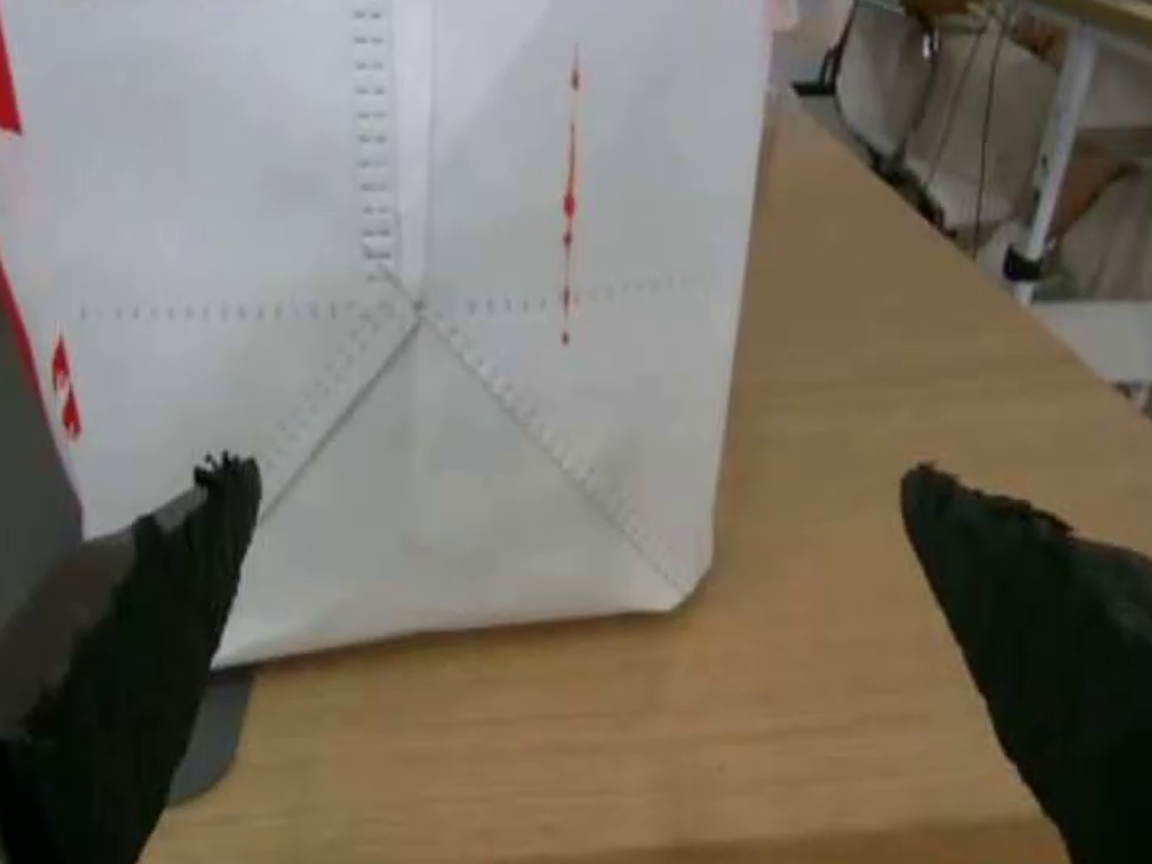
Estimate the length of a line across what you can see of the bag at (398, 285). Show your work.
Actual span: about 21.3 cm
Edges: (7, 285), (740, 285)
Apparent span = 740 - 7 = 733 px
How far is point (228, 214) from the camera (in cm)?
20.3
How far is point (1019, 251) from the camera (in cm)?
134.4
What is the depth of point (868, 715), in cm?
25.6
